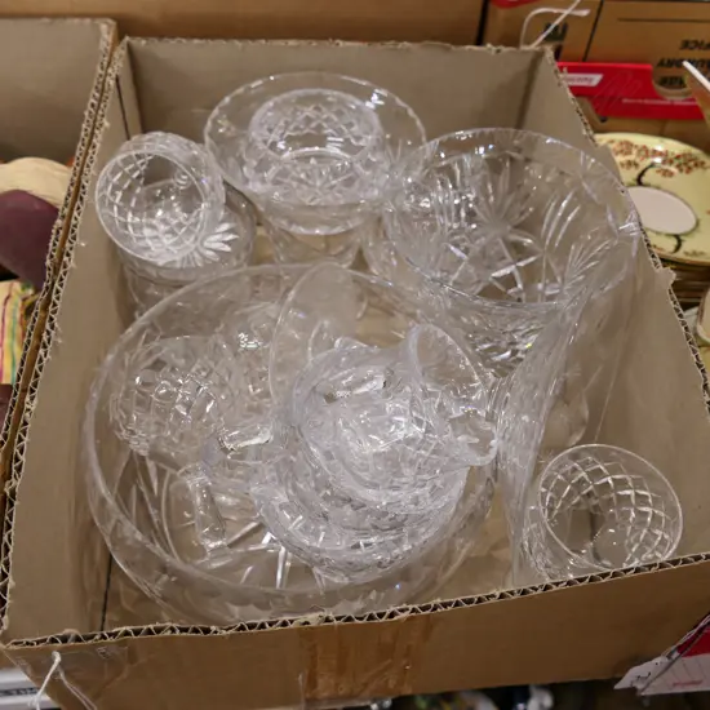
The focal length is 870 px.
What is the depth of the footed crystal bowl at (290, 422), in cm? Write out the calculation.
Edges: (83, 443), (495, 443)
Real size ≈ 24.5 cm
Size in the image = 495 - 83 = 412 px
Depth = focal length * real size / size in the image = 870 * 24.5 / 412 = 51.7 cm
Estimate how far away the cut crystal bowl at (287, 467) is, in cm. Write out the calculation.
Edges: (83, 444), (493, 444)
Real size ≈ 24.4 cm
Size in the image = 493 - 83 = 410 px
Depth = focal length * real size / size in the image = 870 * 24.4 / 410 = 51.8 cm
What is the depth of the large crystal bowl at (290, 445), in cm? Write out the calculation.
Edges: (83, 443), (495, 443)
Real size ≈ 24.5 cm
Size in the image = 495 - 83 = 412 px
Depth = focal length * real size / size in the image = 870 * 24.5 / 412 = 51.7 cm
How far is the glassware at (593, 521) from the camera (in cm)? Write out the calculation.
Edges: (523, 523), (683, 523)
Real size ≈ 9.0 cm
Size in the image = 683 - 523 = 160 px
Depth = focal length * real size / size in the image = 870 * 9.0 / 160 = 48.9 cm
